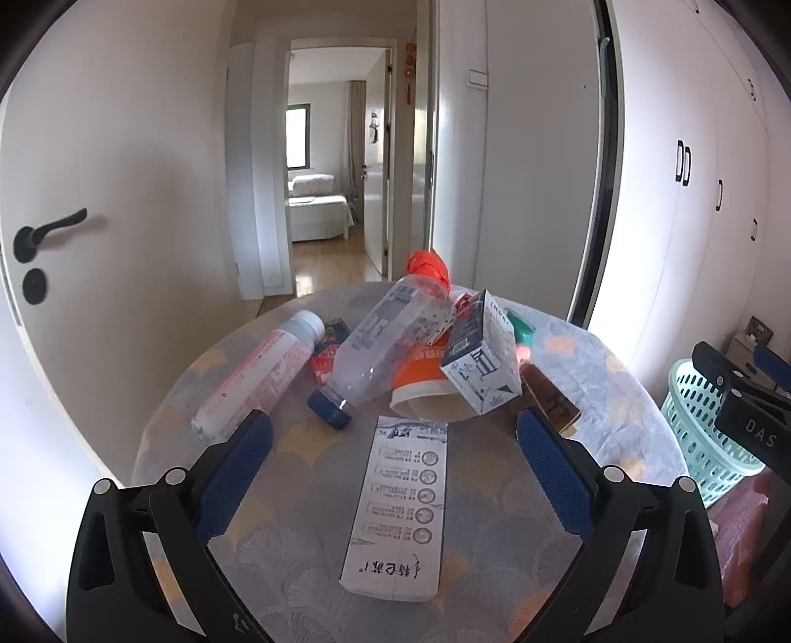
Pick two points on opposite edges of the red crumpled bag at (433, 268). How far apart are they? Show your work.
Physical size ≈ 6.4 cm
Edges: (409, 257), (448, 275)
Size in pixels = sqrt((448 - 409)^2 + (275 - 257)^2) = 43 px
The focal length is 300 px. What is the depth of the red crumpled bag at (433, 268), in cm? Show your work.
Depth = focal length * physical size / size in pixels = 300 * 6.4 / 43 = 44.7 cm
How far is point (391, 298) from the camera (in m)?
0.273
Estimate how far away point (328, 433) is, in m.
0.246
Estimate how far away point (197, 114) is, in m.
0.599
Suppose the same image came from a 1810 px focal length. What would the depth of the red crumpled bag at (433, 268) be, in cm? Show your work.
Depth = focal length * physical size / size in pixels = 1810 * 6.4 / 43 = 269.4 cm
